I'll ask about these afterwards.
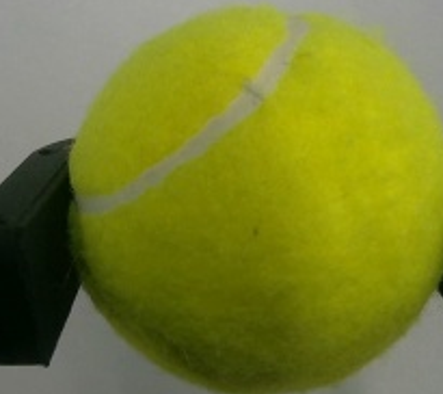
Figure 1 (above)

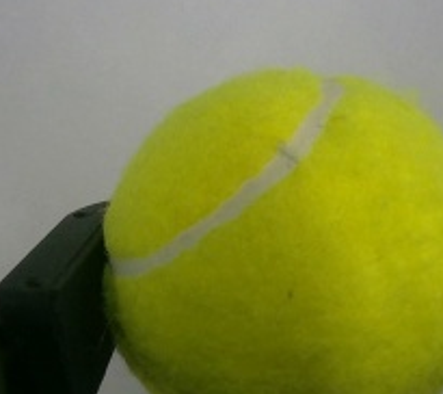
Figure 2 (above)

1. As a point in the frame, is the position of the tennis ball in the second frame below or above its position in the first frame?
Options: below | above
below
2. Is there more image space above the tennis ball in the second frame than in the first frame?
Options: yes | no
yes
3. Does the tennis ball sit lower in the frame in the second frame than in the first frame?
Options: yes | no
yes
